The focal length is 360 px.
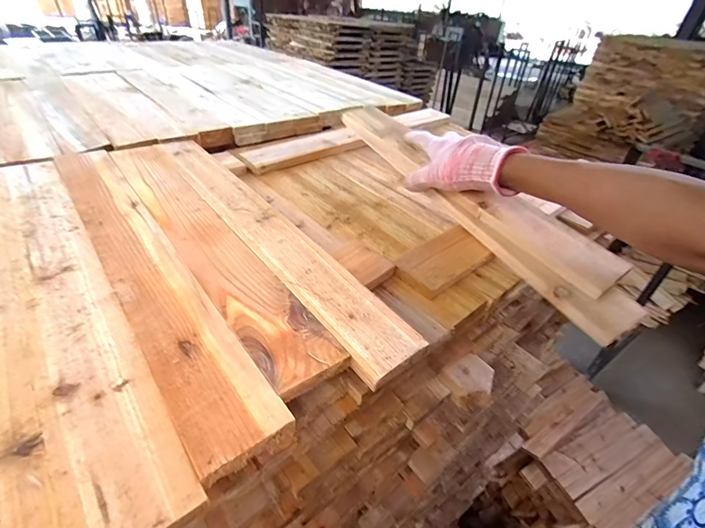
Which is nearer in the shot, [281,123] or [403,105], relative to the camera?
[281,123]

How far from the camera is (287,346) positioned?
0.902 ft

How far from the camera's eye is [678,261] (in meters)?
0.327

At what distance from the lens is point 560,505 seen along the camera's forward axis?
1.130 metres

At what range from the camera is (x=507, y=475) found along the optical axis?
1.183 m

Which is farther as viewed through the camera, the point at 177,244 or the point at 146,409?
the point at 177,244

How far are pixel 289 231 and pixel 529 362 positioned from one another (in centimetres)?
43.6

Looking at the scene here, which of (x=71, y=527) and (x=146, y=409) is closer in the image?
(x=71, y=527)

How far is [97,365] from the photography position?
0.799ft

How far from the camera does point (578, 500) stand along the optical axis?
1088mm

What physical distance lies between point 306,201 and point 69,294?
1.004ft

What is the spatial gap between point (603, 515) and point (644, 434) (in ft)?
1.306

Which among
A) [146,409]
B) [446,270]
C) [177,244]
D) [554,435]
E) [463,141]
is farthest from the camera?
[554,435]

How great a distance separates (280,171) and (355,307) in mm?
344

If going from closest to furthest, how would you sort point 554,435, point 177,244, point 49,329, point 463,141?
1. point 49,329
2. point 177,244
3. point 463,141
4. point 554,435

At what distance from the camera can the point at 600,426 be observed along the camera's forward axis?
1.296 m

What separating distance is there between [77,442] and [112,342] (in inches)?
2.91

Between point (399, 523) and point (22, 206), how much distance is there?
0.776 meters

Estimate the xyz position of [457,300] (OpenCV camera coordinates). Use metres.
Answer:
(0.112, 0.038, 0.387)

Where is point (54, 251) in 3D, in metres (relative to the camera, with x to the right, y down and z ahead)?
(-0.278, -0.011, 0.327)

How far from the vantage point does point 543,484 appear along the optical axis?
3.769 ft

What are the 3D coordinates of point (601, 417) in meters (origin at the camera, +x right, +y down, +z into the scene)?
(0.901, 0.558, 1.318)

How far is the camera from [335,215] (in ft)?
1.623
